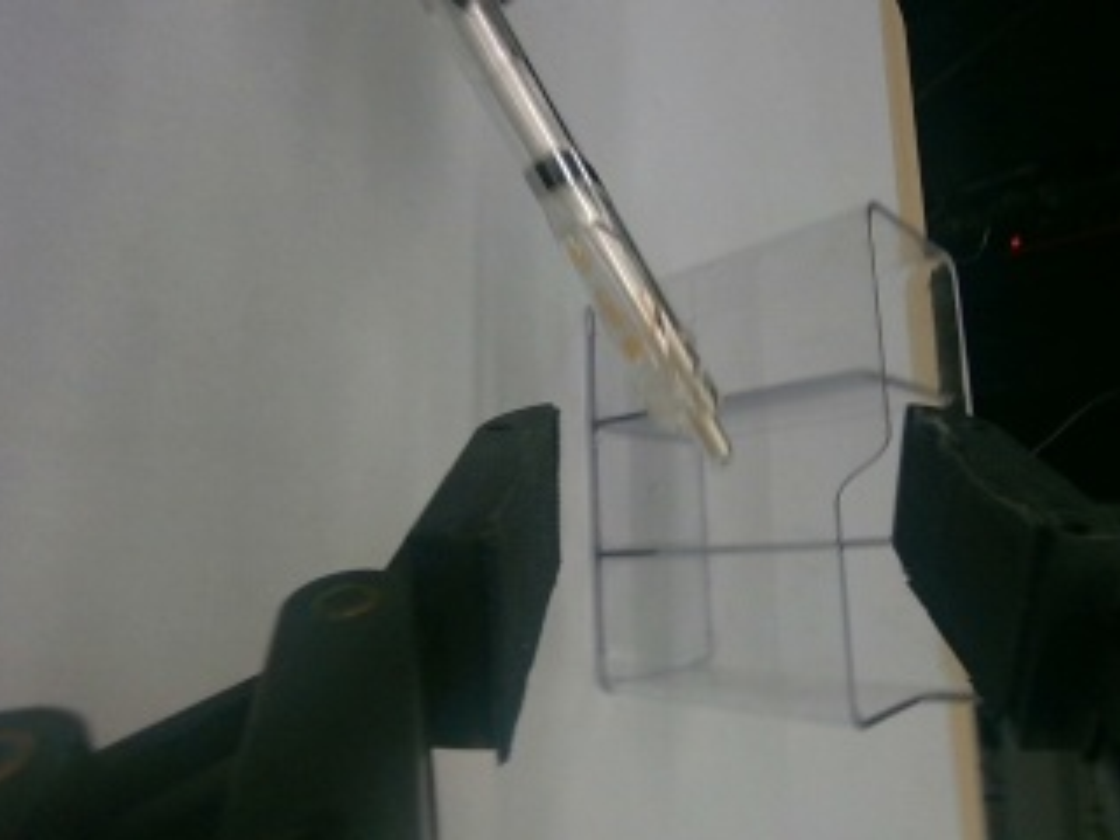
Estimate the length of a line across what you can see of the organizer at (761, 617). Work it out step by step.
True size ≈ 12.5 cm
Edge pixels: (777, 239), (777, 712)
Size in the image = 712 − 239 = 473 px
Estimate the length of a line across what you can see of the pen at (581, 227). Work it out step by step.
True size ≈ 1.1 cm
Edge pixels: (560, 240), (615, 209)
Size in the image = √((615 − 560)² + (240 − 209)²) = 63 px
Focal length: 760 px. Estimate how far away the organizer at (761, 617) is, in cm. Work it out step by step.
Distance from the camera = focal length × true size ÷ size in the image = 760 × 12.5 ÷ 473 = 20.1 cm
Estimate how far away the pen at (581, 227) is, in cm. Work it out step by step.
Distance from the camera = focal length × true size ÷ size in the image = 760 × 1.1 ÷ 63 = 13.3 cm
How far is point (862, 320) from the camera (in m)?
0.186
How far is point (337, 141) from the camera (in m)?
0.198
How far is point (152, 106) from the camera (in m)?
0.166
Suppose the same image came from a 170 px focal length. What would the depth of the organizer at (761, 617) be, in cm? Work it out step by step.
Distance from the camera = focal length × true size ÷ size in the image = 170 × 12.5 ÷ 473 = 4.5 cm
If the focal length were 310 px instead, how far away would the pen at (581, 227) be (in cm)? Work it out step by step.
Distance from the camera = focal length × true size ÷ size in the image = 310 × 1.1 ÷ 63 = 5.4 cm
